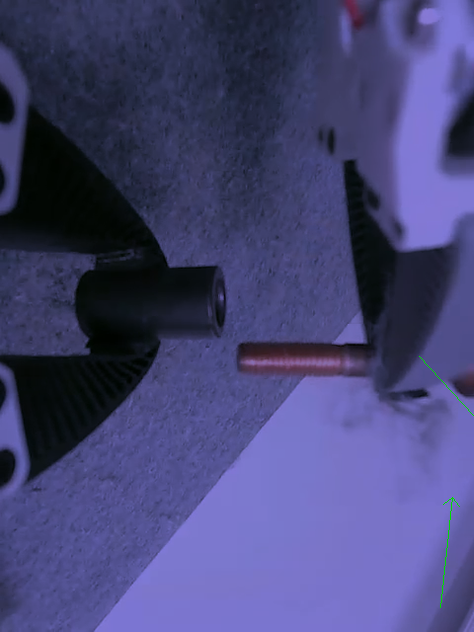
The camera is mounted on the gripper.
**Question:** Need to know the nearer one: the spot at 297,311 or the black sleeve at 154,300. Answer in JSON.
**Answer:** {"value": "black sleeve at 154,300"}

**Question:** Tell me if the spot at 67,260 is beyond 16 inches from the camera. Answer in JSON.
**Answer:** {"value": false}

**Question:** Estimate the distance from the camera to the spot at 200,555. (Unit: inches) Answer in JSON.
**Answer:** {"value_in": 16.8}

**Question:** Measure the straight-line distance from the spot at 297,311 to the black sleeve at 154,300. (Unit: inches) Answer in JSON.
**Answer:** {"value_in": 13.1}

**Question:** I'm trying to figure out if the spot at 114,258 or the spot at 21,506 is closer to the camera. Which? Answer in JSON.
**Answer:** {"value": "spot at 114,258"}

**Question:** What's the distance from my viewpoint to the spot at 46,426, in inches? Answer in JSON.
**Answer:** {"value_in": 3.3}

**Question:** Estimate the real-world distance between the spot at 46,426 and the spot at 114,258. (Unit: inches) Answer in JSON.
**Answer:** {"value_in": 1.8}

